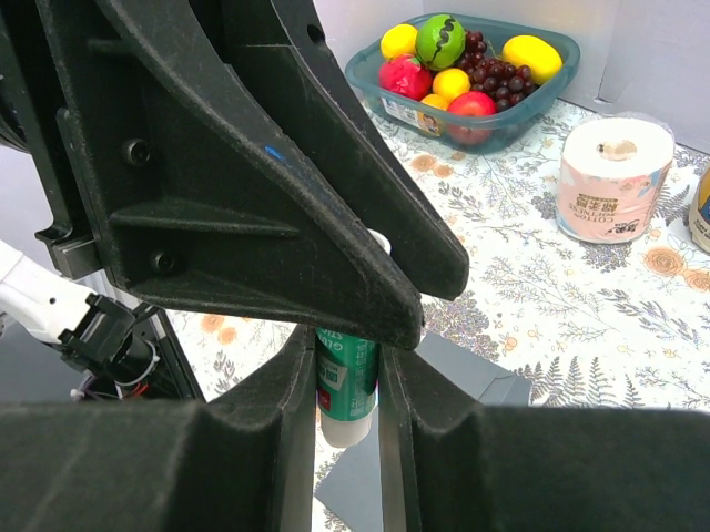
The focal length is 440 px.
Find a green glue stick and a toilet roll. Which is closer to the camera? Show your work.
Green glue stick: pixel (348, 359), depth ≈ 11.3 cm
Toilet roll: pixel (617, 157), depth ≈ 46.4 cm
Comparison: 11.3 < 46.4
Answer: green glue stick
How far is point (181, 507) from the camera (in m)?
0.03
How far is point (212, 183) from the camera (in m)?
0.10
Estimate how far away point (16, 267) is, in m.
0.43
